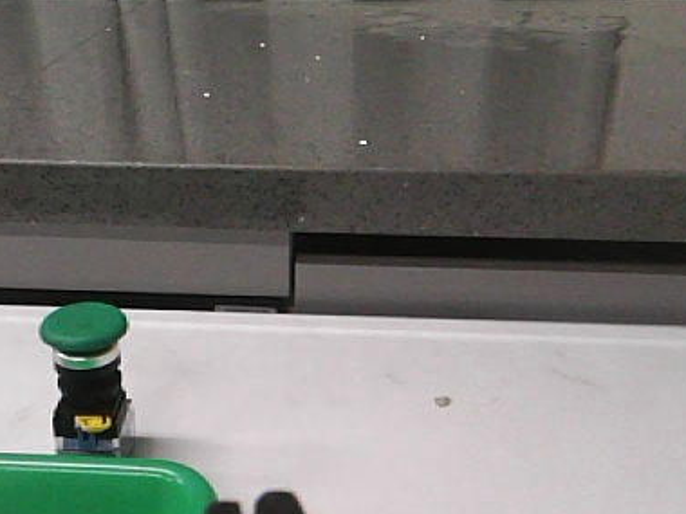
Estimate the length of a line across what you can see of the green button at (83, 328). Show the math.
Physical size ≈ 3.7 cm
Edge pixels: (40, 328), (127, 328)
Apparent size = 127 - 40 = 87 px
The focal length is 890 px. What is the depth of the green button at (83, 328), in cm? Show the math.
Distance from the camera = focal length * physical size / apparent size = 890 * 3.7 / 87 = 37.9 cm
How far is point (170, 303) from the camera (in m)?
0.572
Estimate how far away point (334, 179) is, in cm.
50.1
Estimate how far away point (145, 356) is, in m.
0.513
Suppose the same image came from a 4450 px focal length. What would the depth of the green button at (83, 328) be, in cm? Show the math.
Distance from the camera = focal length * physical size / apparent size = 4450 * 3.7 / 87 = 189.3 cm
